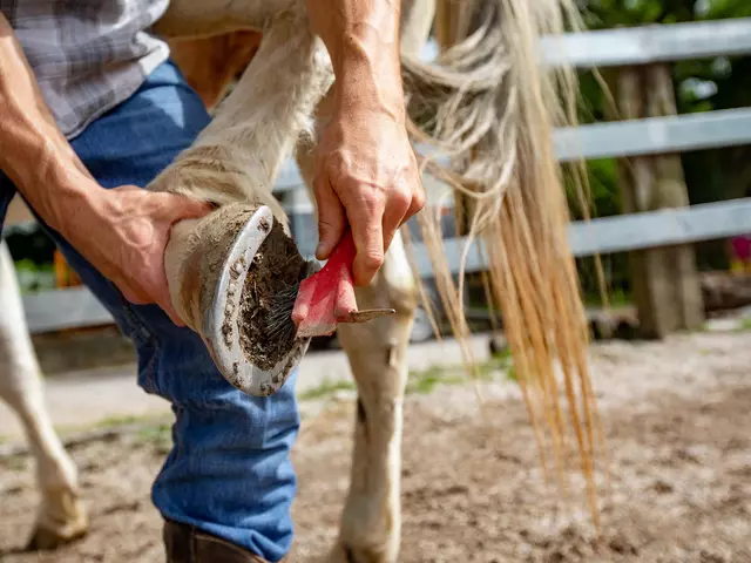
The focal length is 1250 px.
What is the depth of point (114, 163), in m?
1.184
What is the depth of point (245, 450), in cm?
118.6
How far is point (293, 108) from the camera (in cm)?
120.1
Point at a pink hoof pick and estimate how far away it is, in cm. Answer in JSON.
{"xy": [331, 296], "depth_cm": 94.0}
